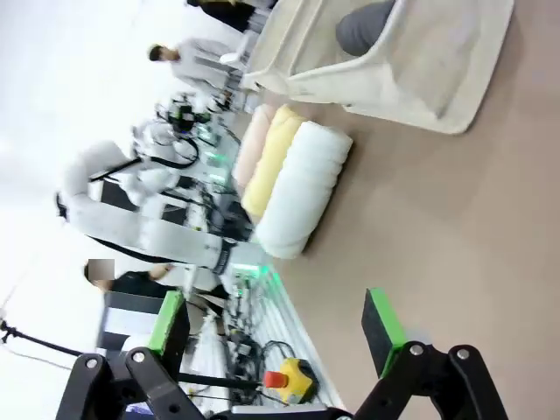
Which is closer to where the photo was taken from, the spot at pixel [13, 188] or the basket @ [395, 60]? The basket @ [395, 60] is the nearer one.
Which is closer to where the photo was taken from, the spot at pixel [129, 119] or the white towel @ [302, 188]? The white towel @ [302, 188] is the nearer one.
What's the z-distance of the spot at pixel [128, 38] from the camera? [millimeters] Looks like 3730 mm.
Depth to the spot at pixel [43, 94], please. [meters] It's roughly 3.510 m from the lens.
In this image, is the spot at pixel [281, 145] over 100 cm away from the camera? No.
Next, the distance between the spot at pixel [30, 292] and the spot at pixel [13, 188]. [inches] Just about 77.5 in.
